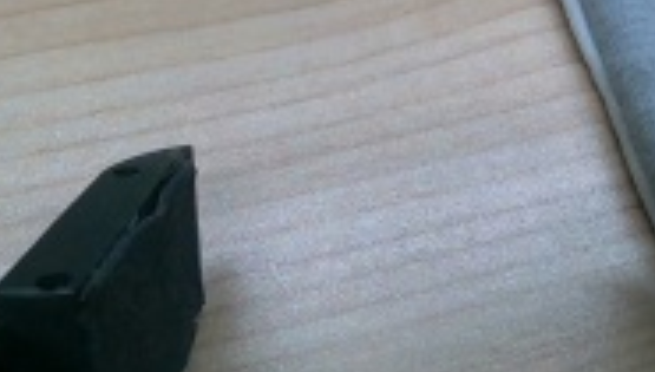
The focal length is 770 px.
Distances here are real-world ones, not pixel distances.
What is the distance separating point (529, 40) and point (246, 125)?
0.049m

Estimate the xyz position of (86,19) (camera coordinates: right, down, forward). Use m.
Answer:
(-0.041, -0.028, 0.131)

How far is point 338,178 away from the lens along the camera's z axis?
0.115 meters

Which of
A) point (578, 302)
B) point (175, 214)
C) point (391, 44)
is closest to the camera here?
point (175, 214)

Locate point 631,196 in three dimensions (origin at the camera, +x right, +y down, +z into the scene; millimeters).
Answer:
(45, 2, 112)

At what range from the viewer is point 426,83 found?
12.2 cm

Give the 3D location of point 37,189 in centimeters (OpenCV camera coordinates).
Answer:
(-4.3, 0.0, 11.6)

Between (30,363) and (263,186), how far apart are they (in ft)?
0.176

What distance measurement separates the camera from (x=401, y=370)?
101 millimetres

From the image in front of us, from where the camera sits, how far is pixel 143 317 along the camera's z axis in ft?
0.244

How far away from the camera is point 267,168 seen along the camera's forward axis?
116 millimetres

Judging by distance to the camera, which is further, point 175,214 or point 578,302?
point 578,302

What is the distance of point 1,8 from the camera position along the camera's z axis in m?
0.133

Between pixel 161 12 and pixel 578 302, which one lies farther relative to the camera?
pixel 161 12

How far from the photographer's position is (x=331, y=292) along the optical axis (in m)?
0.107

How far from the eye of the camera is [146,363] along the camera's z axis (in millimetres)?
76

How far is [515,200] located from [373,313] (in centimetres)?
2.7

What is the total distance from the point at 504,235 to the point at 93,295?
0.063m

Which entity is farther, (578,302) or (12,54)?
(12,54)

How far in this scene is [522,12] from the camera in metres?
0.128

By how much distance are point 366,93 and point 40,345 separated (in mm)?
70

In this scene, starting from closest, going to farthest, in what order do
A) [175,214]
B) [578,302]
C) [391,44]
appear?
1. [175,214]
2. [578,302]
3. [391,44]

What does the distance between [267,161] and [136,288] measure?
1.83 inches
